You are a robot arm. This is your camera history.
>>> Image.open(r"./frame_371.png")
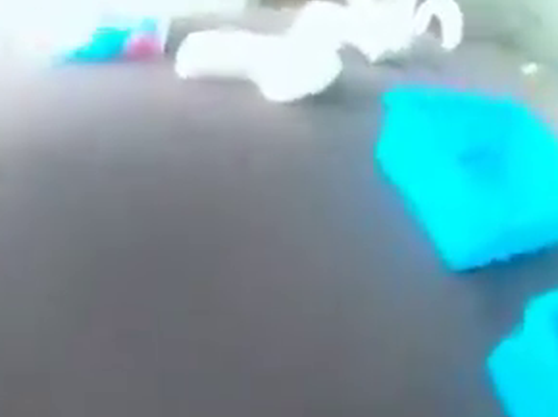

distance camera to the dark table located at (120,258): 0.205 meters
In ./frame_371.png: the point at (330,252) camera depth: 0.231 meters
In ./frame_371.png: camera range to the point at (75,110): 0.298 meters
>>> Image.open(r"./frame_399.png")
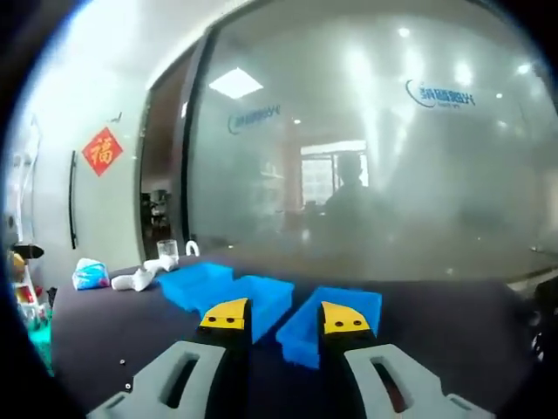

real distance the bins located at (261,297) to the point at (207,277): 0.187 meters
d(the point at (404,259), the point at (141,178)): 1.875 meters
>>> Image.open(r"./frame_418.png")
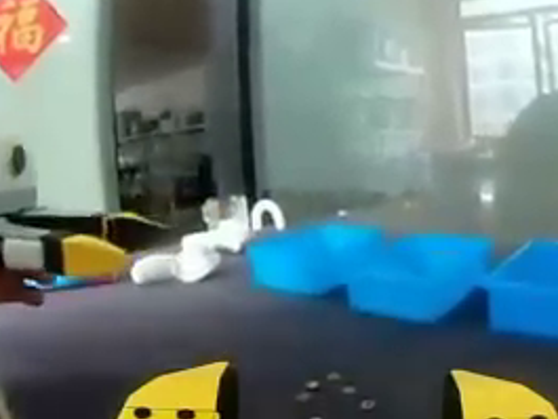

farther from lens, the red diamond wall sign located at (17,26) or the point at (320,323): The red diamond wall sign located at (17,26)
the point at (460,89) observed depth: 0.691 meters
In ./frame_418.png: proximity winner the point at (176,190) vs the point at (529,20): The point at (529,20)
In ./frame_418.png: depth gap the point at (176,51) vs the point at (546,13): 0.866 meters
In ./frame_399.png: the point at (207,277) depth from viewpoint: 0.457 meters
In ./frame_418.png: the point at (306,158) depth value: 0.977 meters
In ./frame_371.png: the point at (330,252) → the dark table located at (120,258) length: 0.117 meters
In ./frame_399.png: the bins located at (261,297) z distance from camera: 0.376 meters
